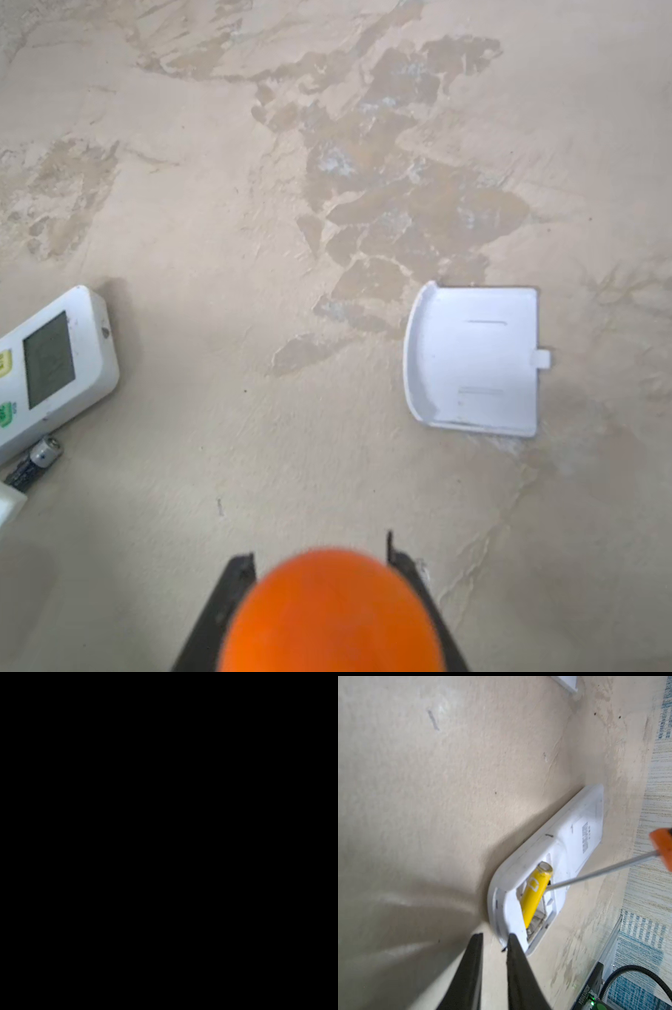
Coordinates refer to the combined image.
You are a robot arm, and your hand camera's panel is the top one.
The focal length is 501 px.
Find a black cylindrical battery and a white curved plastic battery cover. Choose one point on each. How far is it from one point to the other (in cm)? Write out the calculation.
Black cylindrical battery: at (36, 461), depth ≈ 22.2 cm
White curved plastic battery cover: at (472, 364), depth ≈ 17.3 cm
Offset in the image plane ≈ 18.4 cm
Depth offset = 22.2 − 17.3 = 4.9 cm
Straight-line distance = √(offset in the image plane² + depth offset²) = √(18.4² + 4.9²) = 19.0 cm
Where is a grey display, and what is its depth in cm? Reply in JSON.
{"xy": [49, 355], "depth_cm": 23.1}
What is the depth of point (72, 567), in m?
0.20
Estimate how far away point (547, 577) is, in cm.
14.5
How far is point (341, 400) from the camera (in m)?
0.19
